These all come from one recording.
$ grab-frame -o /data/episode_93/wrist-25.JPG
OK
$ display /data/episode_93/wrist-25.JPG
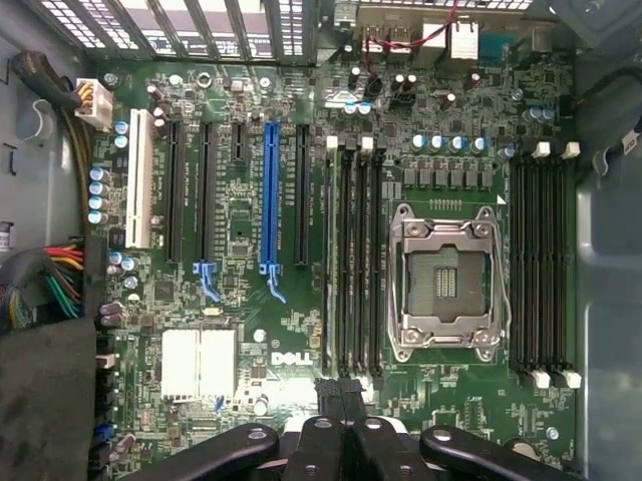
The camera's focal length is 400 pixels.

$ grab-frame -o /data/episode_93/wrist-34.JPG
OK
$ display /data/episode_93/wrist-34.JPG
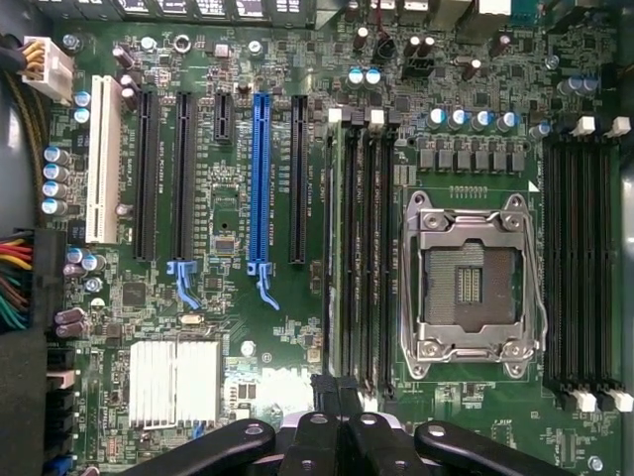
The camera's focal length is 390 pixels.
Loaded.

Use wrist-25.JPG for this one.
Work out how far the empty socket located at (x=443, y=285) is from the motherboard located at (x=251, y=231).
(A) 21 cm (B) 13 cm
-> (B) 13 cm
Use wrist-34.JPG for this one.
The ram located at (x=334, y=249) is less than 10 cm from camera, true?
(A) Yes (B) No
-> (B) No
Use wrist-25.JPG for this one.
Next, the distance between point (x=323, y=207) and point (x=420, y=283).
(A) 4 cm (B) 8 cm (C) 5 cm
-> (B) 8 cm
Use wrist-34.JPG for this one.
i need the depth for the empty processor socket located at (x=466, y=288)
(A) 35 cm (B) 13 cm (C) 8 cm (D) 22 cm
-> (D) 22 cm
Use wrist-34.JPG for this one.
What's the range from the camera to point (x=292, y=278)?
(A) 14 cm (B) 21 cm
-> (B) 21 cm
